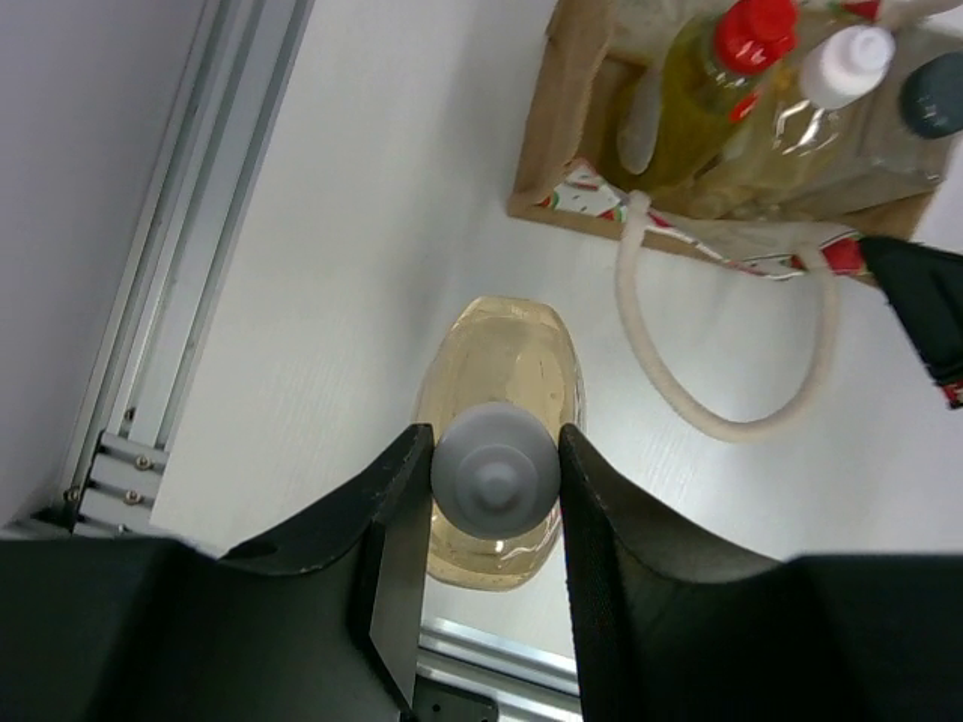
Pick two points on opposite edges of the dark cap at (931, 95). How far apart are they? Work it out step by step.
True size ~ 3.3 cm
Opposite edges: (931, 62), (931, 139)
Size in pixels = 139 - 62 = 77 px
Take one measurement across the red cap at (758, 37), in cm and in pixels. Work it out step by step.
True size ~ 3.2 cm
Opposite edges: (715, 37), (795, 37)
Size in pixels = 795 - 715 = 80 px
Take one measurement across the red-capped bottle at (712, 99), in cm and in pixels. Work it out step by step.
True size ~ 4.7 cm
Opposite edges: (664, 66), (742, 119)
Size in pixels = sqrt((742 - 664)**2 + (119 - 66)**2) = 94 px
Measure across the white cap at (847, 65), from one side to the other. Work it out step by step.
True size ~ 3.1 cm
Opposite edges: (827, 39), (869, 92)
Size in pixels = sqrt((869 - 827)**2 + (92 - 39)**2) = 68 px
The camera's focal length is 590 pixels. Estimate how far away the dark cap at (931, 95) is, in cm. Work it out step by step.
Depth = focal length * true size / size in pixels = 590 * 3.3 / 77 = 25.3 cm
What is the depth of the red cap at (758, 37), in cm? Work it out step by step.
Depth = focal length * true size / size in pixels = 590 * 3.2 / 80 = 23.6 cm
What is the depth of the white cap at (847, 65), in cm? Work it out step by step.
Depth = focal length * true size / size in pixels = 590 * 3.1 / 68 = 26.9 cm
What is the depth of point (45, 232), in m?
0.38
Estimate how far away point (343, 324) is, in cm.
44.4
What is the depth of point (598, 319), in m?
0.45
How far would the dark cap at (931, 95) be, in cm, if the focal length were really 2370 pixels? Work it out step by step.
Depth = focal length * true size / size in pixels = 2370 * 3.3 / 77 = 101.6 cm
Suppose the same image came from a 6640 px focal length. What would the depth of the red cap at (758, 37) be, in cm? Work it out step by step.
Depth = focal length * true size / size in pixels = 6640 * 3.2 / 80 = 265.6 cm
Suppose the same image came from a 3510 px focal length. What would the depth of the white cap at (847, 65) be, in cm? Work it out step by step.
Depth = focal length * true size / size in pixels = 3510 * 3.1 / 68 = 160.0 cm
